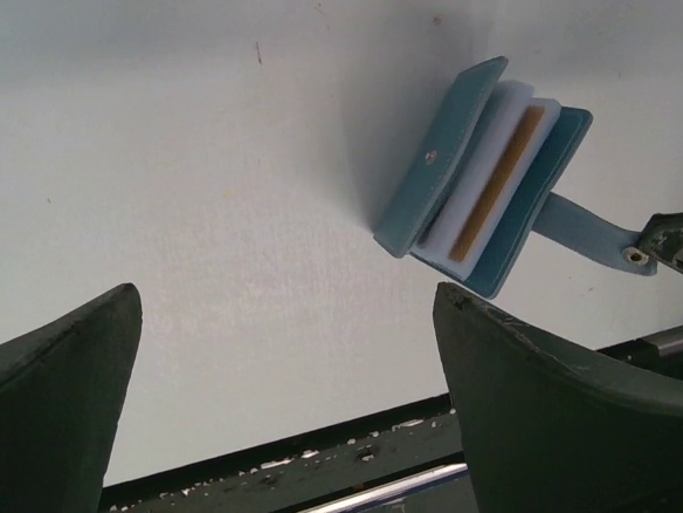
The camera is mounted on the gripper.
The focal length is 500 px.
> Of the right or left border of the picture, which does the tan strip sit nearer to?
Right.
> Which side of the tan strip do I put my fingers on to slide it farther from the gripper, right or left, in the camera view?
Left.
